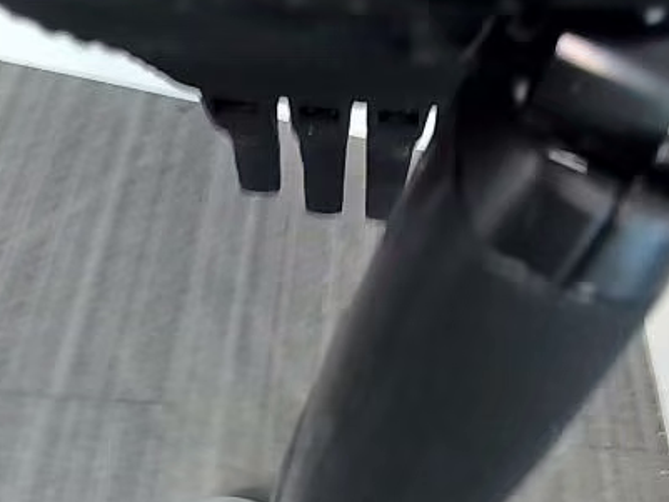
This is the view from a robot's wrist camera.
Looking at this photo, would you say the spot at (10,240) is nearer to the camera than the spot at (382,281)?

no

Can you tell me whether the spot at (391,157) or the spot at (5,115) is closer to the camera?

spot at (391,157)

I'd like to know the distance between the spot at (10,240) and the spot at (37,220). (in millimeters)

34

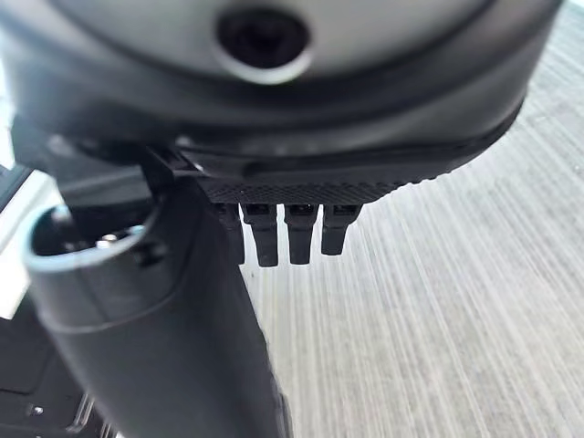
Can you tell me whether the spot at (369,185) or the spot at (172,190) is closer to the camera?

spot at (172,190)

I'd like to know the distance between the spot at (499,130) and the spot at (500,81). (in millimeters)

15

